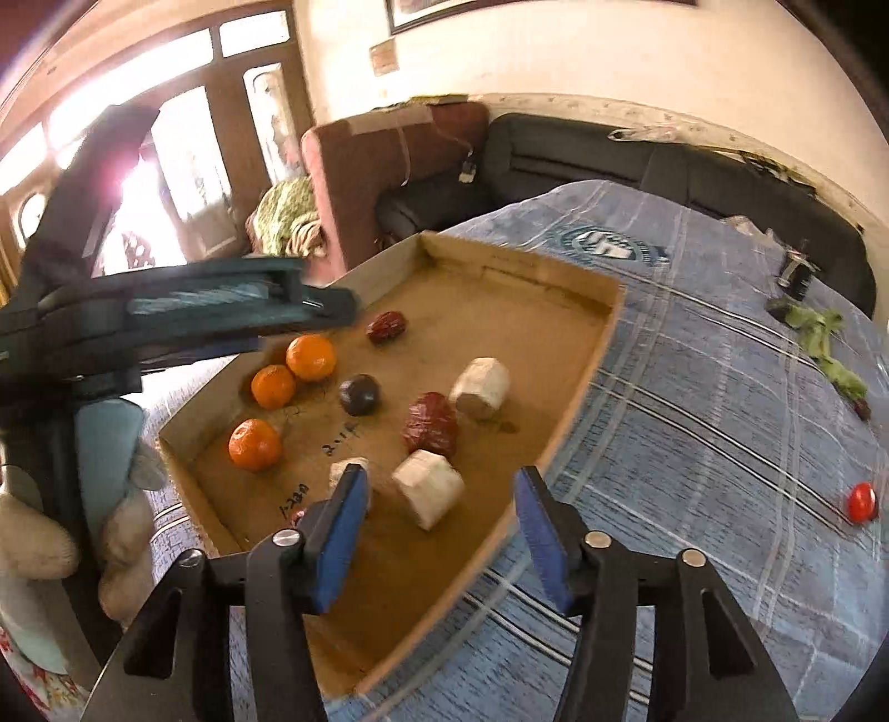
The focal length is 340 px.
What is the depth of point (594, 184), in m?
0.51
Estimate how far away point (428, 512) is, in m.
0.14
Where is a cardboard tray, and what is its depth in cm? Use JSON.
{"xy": [542, 314], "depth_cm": 26.4}
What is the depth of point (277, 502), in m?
0.17
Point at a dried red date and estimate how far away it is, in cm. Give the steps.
Pixel: (430, 427)
Edge pixels: (406, 420), (458, 427)
Size in pixels = sqrt((458 - 406)^2 + (427 - 420)^2) = 52 px
Actual size ≈ 2.7 cm
Distance from the camera = focal length * actual size / size in pixels = 340 * 2.7 / 52 = 17.7 cm
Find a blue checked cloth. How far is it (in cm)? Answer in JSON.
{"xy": [711, 437], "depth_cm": 17.1}
